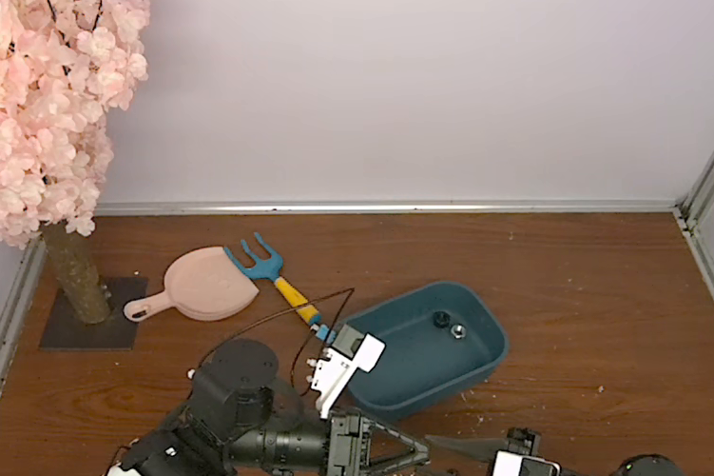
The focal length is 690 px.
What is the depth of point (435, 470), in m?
0.64
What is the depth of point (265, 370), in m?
0.58
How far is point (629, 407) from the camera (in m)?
0.98
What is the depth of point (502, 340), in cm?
98.1
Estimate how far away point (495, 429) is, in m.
0.96
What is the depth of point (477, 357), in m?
1.04
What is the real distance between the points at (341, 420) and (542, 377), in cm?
51.2
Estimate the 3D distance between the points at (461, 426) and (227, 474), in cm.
46.8
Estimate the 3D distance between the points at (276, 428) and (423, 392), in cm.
35.0
